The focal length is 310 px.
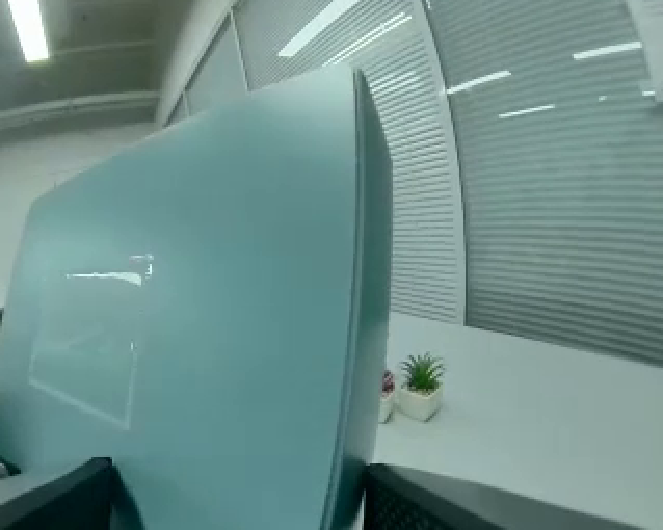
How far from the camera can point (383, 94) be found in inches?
40.52

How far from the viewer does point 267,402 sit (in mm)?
59

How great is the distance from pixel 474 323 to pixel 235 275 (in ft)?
3.281

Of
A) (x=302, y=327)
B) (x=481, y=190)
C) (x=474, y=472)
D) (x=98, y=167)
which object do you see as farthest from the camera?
(x=481, y=190)

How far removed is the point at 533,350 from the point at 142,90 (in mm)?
4190

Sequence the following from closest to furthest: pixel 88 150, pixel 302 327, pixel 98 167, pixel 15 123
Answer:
pixel 302 327
pixel 98 167
pixel 15 123
pixel 88 150

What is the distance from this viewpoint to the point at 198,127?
90 millimetres

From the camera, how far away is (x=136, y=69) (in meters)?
2.997

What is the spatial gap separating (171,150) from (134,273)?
0.137ft

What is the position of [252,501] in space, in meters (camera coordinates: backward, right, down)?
(-0.052, -0.014, 0.049)

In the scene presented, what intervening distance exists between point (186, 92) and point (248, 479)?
2986 mm

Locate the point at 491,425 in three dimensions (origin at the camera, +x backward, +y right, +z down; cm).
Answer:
(-38.7, 22.3, 20.1)

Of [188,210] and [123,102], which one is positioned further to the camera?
[123,102]

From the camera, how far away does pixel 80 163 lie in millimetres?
2788

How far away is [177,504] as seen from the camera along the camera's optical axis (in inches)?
2.18

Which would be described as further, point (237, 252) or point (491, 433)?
point (491, 433)

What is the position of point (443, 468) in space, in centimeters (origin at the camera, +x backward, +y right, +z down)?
(-31.8, 13.9, 22.1)

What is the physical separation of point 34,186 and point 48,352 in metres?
3.982

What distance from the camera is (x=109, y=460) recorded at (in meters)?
0.065

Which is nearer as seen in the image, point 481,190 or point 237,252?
point 237,252

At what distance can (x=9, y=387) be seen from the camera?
0.087 meters

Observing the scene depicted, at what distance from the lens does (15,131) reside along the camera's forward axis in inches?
91.05

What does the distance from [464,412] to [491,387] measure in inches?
3.47
